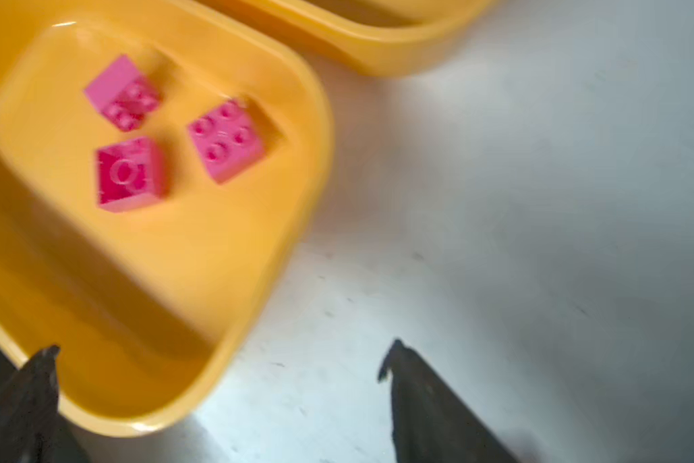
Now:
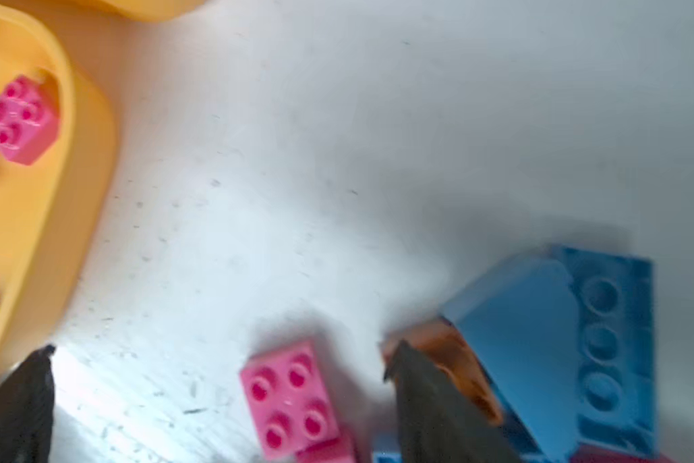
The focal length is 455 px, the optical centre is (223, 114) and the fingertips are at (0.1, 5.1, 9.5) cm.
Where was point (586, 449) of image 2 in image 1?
out of view
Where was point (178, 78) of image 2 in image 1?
[383, 136]
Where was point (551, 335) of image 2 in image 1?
out of view
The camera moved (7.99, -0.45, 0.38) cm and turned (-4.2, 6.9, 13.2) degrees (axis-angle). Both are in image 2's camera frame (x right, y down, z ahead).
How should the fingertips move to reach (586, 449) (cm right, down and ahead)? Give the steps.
In image 1: out of view, so can't triangulate
Depth: about 16.7 cm
Right of the camera: about 13.4 cm
Down from the camera: about 11.5 cm
From the fingertips = (right, down, depth) - fingertips = (13.4, 11.5, 16.7) - (0.1, 5.1, 9.5) = (13.3, 6.4, 7.2) cm
Between the fingers? no
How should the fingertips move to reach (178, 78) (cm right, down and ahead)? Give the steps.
In image 1: (383, 136)
Lens distortion: small
Corrected for the turn = (383, 136) rotated by (4.2, -6.9, -13.2) degrees = (321, 73)
Shift in x = 321 - 178 = 143 px
Pixels from centre = 321 - 223 = 98 px
Depth = (focal length * move right - pixels from centre * move ahead) / shift = (455 * 7.99 - 98 * 0.38) / 143 = (3635.45 - 37.24) / 143 = 3598.21 / 143 = 25.2 cm
Right of the camera: about -2.5 cm
Down from the camera: about -1.8 cm
From the fingertips = (right, down, depth) - fingertips = (-2.5, -1.8, 25.2) - (0.1, 5.1, 9.5) = (-2.6, -6.9, 15.7) cm
Between the fingers? no
